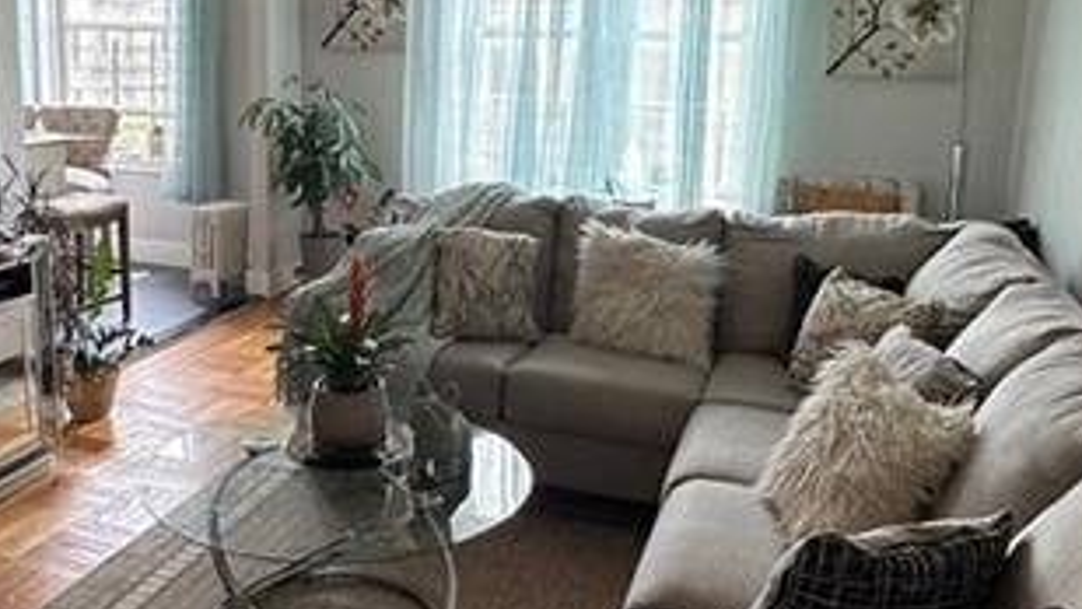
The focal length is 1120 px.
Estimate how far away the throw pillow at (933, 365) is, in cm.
256.4
